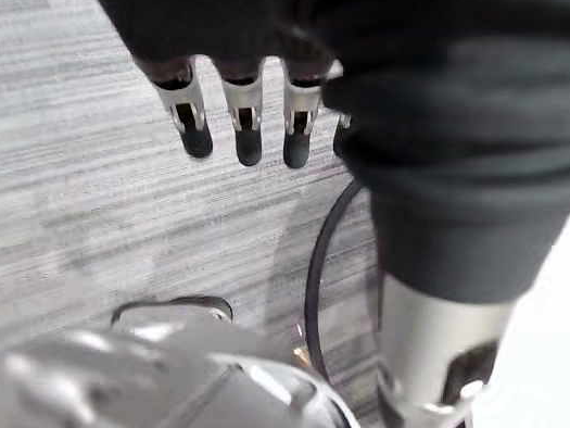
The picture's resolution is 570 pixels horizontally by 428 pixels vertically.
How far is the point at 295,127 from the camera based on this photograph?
172 mm

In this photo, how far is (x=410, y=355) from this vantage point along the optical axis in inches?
2.91

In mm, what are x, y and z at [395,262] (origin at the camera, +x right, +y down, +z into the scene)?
(23, 10, 69)

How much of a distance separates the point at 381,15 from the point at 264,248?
57.2cm

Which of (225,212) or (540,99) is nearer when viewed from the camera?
(540,99)

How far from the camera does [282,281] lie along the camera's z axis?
2.048 feet

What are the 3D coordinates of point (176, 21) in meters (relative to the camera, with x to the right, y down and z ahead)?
(-0.024, -0.043, 0.077)

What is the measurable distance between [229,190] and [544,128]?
549mm

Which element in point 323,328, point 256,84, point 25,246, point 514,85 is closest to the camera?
point 514,85

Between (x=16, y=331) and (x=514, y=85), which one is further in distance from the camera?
(x=16, y=331)

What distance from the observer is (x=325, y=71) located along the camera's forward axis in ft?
0.36

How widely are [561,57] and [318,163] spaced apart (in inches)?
22.55

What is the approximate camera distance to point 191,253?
584mm

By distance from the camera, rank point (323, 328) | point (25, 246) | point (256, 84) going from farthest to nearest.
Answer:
point (323, 328) → point (25, 246) → point (256, 84)

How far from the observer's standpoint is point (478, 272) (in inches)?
2.36

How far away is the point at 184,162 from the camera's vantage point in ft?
1.83

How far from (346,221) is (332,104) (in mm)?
569

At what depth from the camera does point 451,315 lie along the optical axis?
0.07 metres

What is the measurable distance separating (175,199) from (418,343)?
1.761ft

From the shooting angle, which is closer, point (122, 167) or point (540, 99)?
point (540, 99)

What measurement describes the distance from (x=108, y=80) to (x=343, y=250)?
0.48 m

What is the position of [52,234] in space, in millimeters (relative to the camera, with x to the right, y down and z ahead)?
(-366, 32, 515)

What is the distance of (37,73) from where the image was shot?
50.4 cm
